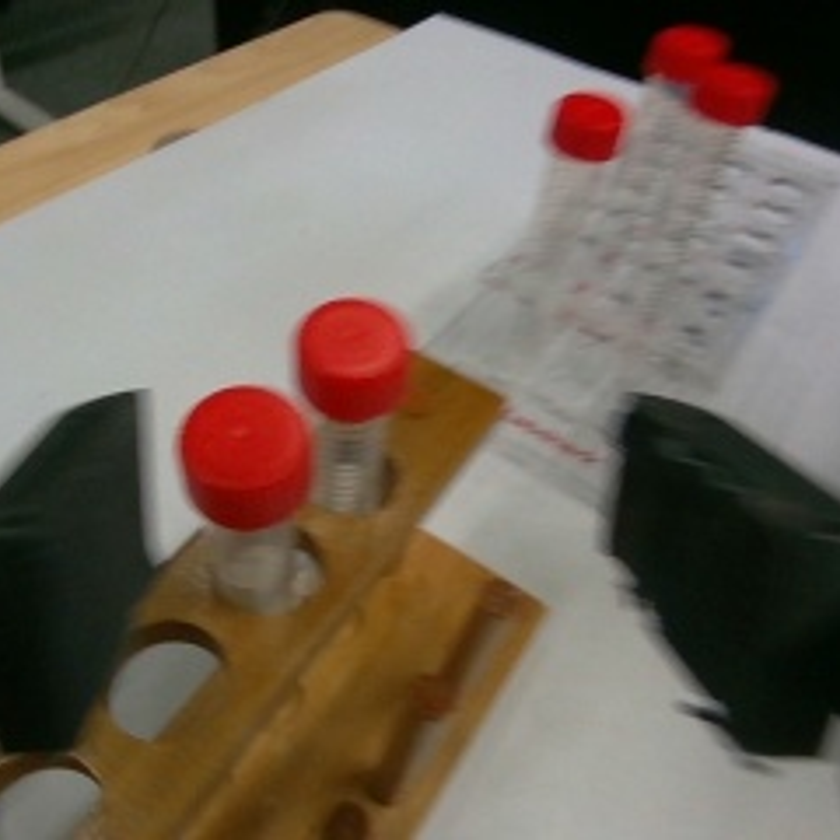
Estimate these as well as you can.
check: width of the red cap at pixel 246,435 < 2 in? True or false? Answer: True.
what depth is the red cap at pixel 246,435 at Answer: About 11.6 cm.
